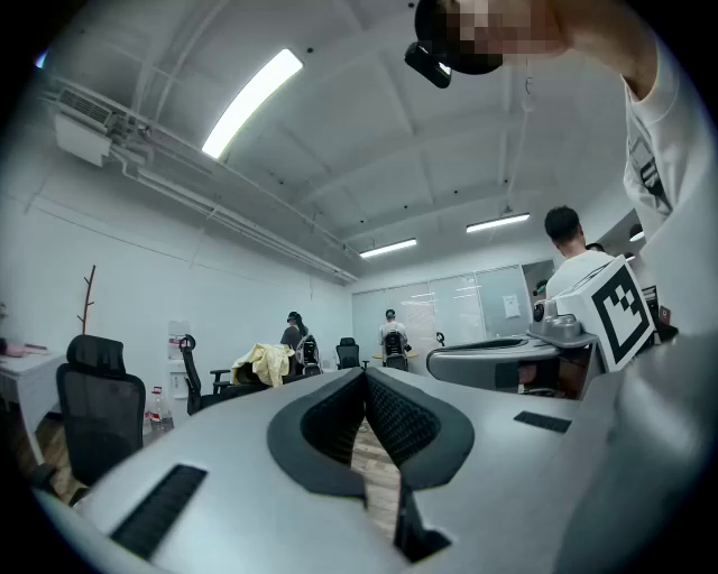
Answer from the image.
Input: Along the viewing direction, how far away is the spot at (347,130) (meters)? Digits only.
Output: 1.79
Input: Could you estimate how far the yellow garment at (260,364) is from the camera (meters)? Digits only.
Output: 0.64
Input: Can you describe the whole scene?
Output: This is a fisheye view of a white room with pipes and long lights on the ceiling, where several people are in the background and one is close to the camera at the upper right. Black office chairs stand around the room, and a pale yellow cloth is draped over something near the middle. In the foreground is a grey device with dark, textured gripper jaws, and a white block with a black and white square marker is on the right.
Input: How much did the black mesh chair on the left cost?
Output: The photo can't tell me that.
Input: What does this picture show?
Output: It shows a bright indoor workspace with people and office chairs, seen through a wide-angle camera behind a gripper with dark jaws.
